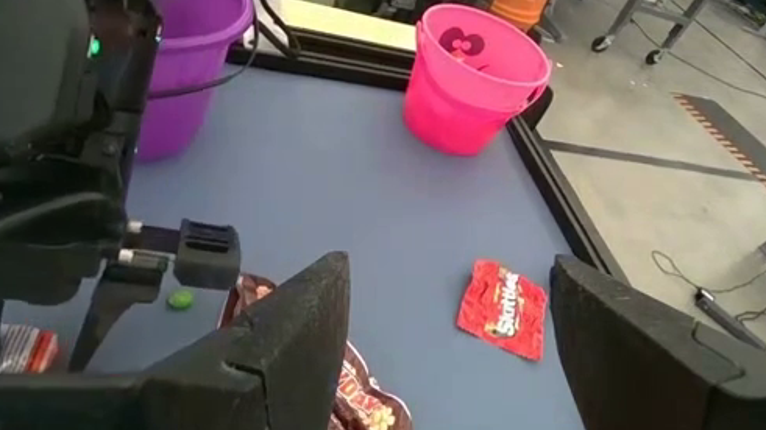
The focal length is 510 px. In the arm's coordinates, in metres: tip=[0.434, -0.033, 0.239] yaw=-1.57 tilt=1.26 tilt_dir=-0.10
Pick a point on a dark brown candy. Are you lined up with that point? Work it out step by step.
Dark brown candy: pixel (368, 408)
Spot straight below the gripper: below the picture
Gap right in the picture ≈ 0.032 m
Gap up in the picture ≈ 0.078 m
Picture right, in the arm's axes = (cos(yaw), sin(yaw)) = (cos(-1.57), sin(-1.57)) = (0.001, -1.000)
Picture up, in the arm's axes = (-sin(yaw), cos(yaw)) = (1.000, 0.001)
Move = gap right * picture right + gap up * picture up = 0.032 * (0.001, -1.000) + 0.078 * (1.000, 0.001) = (0.078, -0.032) m
Target = tip + move = (0.434, -0.033) + (0.078, -0.032) = (0.512, -0.065) m
Distance to move = sqrt(0.078^2 + (-0.032)^2) = 0.084 m
Lined up (within 0.02 m)? 0.084 >= 0.02, so no
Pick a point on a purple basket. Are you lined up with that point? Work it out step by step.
Purple basket: pixel (206, 16)
Spot straight below the gripper: below the picture
Gap right in the picture ≈ -0.145 m
Gap up in the picture ≈ 0.328 m
Picture right, in the arm's axes = (cos(yaw), sin(yaw)) = (cos(-1.57), sin(-1.57)) = (0.001, -1.000)
Picture up, in the arm's axes = (-sin(yaw), cos(yaw)) = (1.000, 0.001)
Move = gap right * picture right + gap up * picture up = -0.145 * (0.001, -1.000) + 0.328 * (1.000, 0.001) = (0.328, 0.145) m
Target = tip + move = (0.434, -0.033) + (0.328, 0.145) = (0.762, 0.112) m
Distance to move = sqrt(0.328^2 + 0.145^2) = 0.359 m
Lined up (within 0.02 m)? 0.359 >= 0.02, so no
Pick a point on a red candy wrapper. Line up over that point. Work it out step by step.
Red candy wrapper: pixel (501, 313)
Spot straight below the gripper: below the picture
Gap right in the picture ≈ 0.143 m
Gap up in the picture ≈ 0.181 m
Picture right, in the arm's axes = (cos(yaw), sin(yaw)) = (cos(-1.57), sin(-1.57)) = (0.001, -1.000)
Picture up, in the arm's axes = (-sin(yaw), cos(yaw)) = (1.000, 0.001)
Move = gap right * picture right + gap up * picture up = 0.143 * (0.001, -1.000) + 0.181 * (1.000, 0.001) = (0.181, -0.143) m
Target = tip + move = (0.434, -0.033) + (0.181, -0.143) = (0.615, -0.176) m
Distance to move = sqrt(0.181^2 + (-0.143)^2) = 0.231 m
Lined up before the move (within 0.02 m)? 0.231 >= 0.02, so no
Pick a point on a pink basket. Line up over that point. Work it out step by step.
Pink basket: pixel (490, 94)
Spot straight below the gripper: below the picture
Gap right in the picture ≈ 0.115 m
Gap up in the picture ≈ 0.362 m
Picture right, in the arm's axes = (cos(yaw), sin(yaw)) = (cos(-1.57), sin(-1.57)) = (0.001, -1.000)
Picture up, in the arm's axes = (-sin(yaw), cos(yaw)) = (1.000, 0.001)
Move = gap right * picture right + gap up * picture up = 0.115 * (0.001, -1.000) + 0.362 * (1.000, 0.001) = (0.362, -0.115) m
Target = tip + move = (0.434, -0.033) + (0.362, -0.115) = (0.796, -0.148) m
Distance to move = sqrt(0.362^2 + (-0.115)^2) = 0.380 m
Lined up before the move (within 0.02 m)? 0.380 >= 0.02, so no
